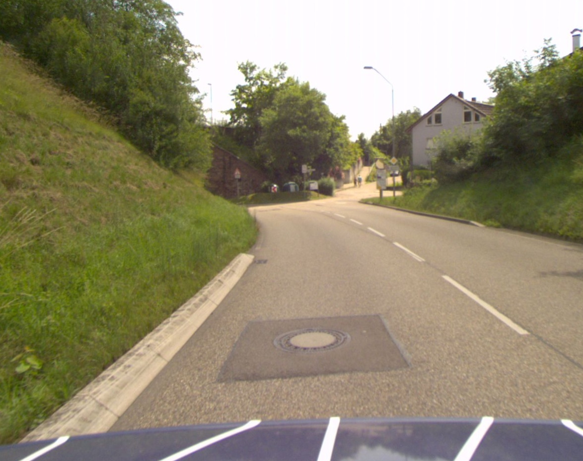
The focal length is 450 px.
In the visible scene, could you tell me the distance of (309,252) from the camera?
12005 mm

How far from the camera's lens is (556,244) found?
11.5m

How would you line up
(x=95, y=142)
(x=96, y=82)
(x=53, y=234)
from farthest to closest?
(x=96, y=82), (x=95, y=142), (x=53, y=234)

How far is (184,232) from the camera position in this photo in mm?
10275

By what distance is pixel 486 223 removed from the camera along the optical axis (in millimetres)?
15195

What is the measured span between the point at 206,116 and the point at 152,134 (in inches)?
238

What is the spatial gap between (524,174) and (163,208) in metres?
13.3

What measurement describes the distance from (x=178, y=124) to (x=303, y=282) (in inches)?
493

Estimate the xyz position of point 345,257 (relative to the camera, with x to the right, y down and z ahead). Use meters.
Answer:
(1.35, 0.61, 10.66)

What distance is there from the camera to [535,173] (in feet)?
52.9

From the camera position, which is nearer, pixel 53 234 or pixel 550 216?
pixel 53 234

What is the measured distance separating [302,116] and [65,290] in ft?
137

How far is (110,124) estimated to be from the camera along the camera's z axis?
17.2 meters

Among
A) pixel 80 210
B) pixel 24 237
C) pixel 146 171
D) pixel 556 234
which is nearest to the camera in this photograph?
pixel 24 237

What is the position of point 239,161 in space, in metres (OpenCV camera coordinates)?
(-5.73, -8.16, 52.87)

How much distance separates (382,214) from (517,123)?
8799mm

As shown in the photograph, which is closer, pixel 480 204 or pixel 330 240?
pixel 330 240

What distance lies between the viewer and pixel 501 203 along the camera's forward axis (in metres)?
16.4

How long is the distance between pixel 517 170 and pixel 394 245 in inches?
331

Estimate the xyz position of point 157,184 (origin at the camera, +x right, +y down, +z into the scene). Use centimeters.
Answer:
(-389, -141, 1390)

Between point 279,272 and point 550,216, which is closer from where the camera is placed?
point 279,272

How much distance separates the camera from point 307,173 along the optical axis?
49425mm

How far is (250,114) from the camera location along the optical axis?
5710 centimetres
